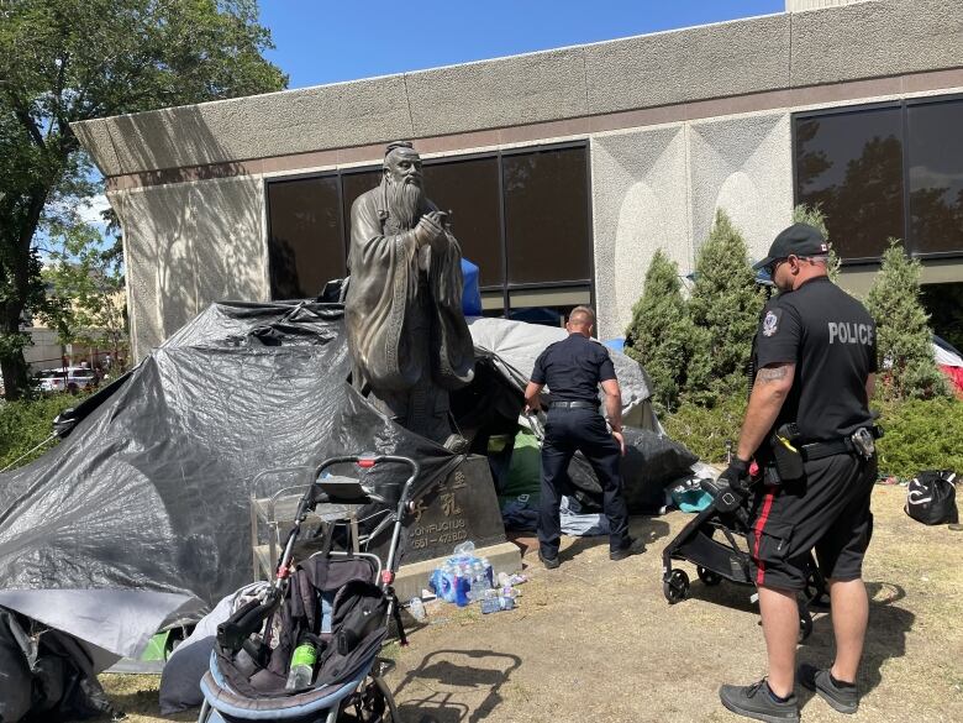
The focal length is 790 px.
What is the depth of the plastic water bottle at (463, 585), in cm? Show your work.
Endpoints: (461, 567), (461, 607)
Actual span: about 24.9 cm
Span in pixels = 607 - 567 = 40 px
Depth = focal length * actual span / span in pixels = 790 * 24.9 / 40 = 491.8 cm
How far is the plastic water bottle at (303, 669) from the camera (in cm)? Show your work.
Endpoints: (307, 641), (297, 690)
Actual span: about 17.2 cm
Span in pixels = sqrt((307 - 297)^2 + (690 - 641)^2) = 50 px
Depth = focal length * actual span / span in pixels = 790 * 17.2 / 50 = 271.8 cm
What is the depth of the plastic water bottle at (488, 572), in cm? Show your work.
Endpoints: (486, 558), (489, 587)
Actual span: about 18.9 cm
Span in pixels = sqrt((489 - 486)^2 + (587 - 558)^2) = 29 px
Depth = focal length * actual span / span in pixels = 790 * 18.9 / 29 = 514.9 cm
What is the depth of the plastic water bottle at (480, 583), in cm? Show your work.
Endpoints: (484, 559), (476, 601)
Actual span: about 27.0 cm
Span in pixels = sqrt((484 - 476)^2 + (601 - 559)^2) = 43 px
Depth = focal length * actual span / span in pixels = 790 * 27.0 / 43 = 496.0 cm
